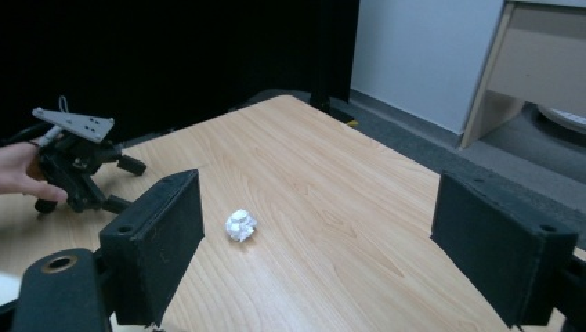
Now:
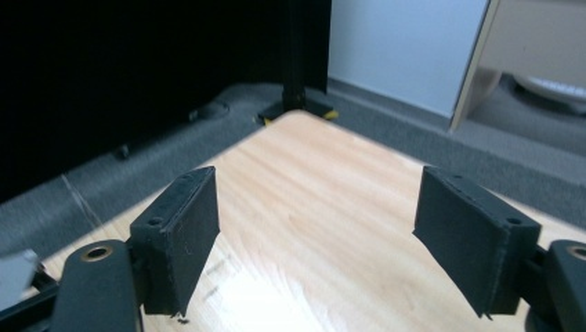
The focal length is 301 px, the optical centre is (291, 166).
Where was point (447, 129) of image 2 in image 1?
[456, 146]
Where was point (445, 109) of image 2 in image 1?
[455, 128]
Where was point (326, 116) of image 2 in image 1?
[348, 124]
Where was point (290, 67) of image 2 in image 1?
[317, 76]
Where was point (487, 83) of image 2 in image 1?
[503, 108]
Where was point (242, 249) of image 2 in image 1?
[220, 160]
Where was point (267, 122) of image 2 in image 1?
hidden
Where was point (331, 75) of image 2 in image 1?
[353, 86]
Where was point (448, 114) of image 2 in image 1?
[457, 132]
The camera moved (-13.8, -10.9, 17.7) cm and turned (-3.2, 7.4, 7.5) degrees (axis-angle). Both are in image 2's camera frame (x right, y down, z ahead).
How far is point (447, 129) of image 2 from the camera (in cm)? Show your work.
Same point in image 1: (456, 146)
Lens distortion: small
Without the rotation = (456, 146) rotated by (3.2, -7.4, -7.5) degrees = (405, 113)
Shift in x = 405 - 447 = -42 px
Pixels from centre = 405 - 291 = 114 px
Depth = (focal length × move right - pixels from centre × move ahead) / shift = (301 × (-13.8) - 114 × 17.7) / (-42) = (-4153.8 - 2017.8) / (-42) = -6171.6 / (-42) = 146.9 cm
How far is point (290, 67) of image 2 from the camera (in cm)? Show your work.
Same point in image 1: (317, 76)
Lens distortion: small
Without the rotation = (317, 76) rotated by (3.2, -7.4, -7.5) degrees = (265, 57)
Shift in x = 265 - 290 = -25 px
Pixels from centre = 265 - 291 = -26 px
Depth = (focal length × move right - pixels from centre × move ahead) / shift = (301 × (-13.8) - (-26) × 17.7) / (-25) = (-4153.8 - (-460.2)) / (-25) = -3693.6 / (-25) = 147.7 cm
